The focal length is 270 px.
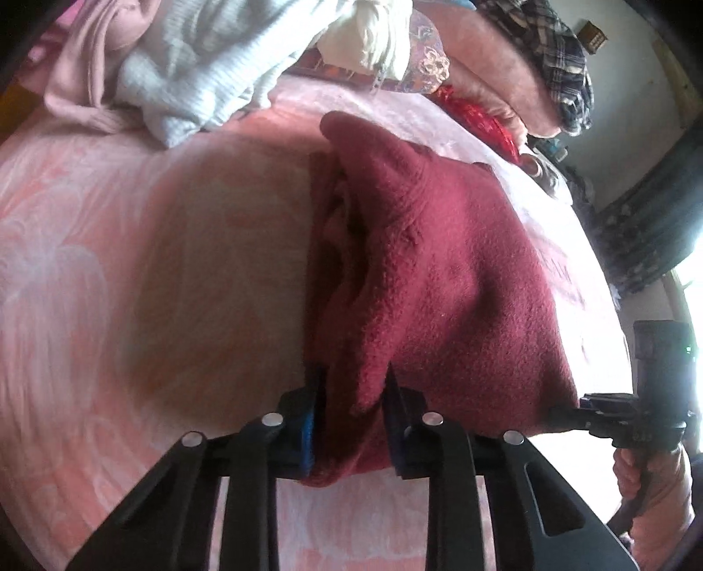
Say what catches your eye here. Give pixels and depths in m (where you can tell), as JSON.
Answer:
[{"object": "plaid cloth", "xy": [554, 53]}, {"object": "pink blanket", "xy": [132, 286], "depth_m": 0.134}, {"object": "dark red knitted garment", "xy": [444, 281], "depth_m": 0.141}]

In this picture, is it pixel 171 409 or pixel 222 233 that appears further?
pixel 222 233

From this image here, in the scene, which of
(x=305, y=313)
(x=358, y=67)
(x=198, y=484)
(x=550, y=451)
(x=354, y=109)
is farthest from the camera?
(x=354, y=109)

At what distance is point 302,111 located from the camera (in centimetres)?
28.2

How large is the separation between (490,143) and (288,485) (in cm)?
74.9

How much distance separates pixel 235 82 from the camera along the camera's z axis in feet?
0.56

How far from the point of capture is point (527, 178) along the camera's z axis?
0.56 m

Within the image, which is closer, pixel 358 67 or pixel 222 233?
pixel 222 233

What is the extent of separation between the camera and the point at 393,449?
0.07 m

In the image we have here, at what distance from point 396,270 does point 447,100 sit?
0.68 meters

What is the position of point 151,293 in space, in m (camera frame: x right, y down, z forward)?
(-0.126, -0.003, 0.138)

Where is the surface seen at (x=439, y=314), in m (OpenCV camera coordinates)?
(0.047, 0.009, 0.137)

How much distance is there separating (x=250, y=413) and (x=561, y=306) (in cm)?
44.2

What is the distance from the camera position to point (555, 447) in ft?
0.69

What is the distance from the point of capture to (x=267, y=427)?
0.07m

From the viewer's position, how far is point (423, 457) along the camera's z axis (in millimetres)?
64

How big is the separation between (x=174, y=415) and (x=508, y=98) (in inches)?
36.42

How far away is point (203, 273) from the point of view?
0.16m
